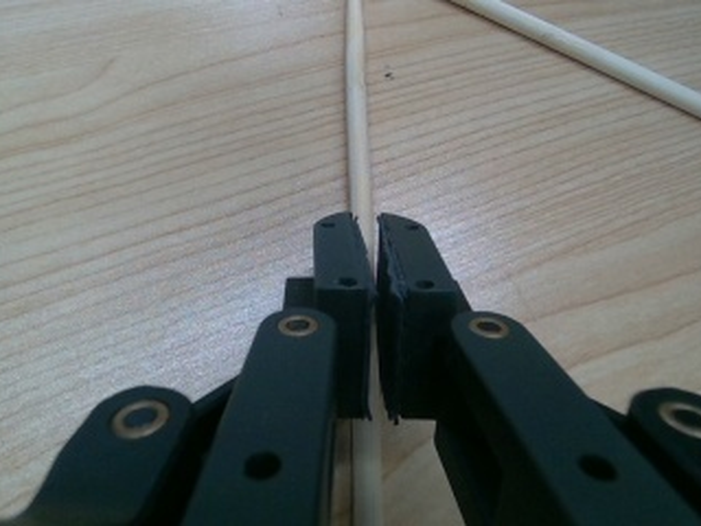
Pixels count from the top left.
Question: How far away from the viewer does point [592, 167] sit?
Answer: 138 mm

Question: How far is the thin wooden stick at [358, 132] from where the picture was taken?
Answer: 130 mm

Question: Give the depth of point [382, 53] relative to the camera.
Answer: 145 mm

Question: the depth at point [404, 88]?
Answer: 141 mm

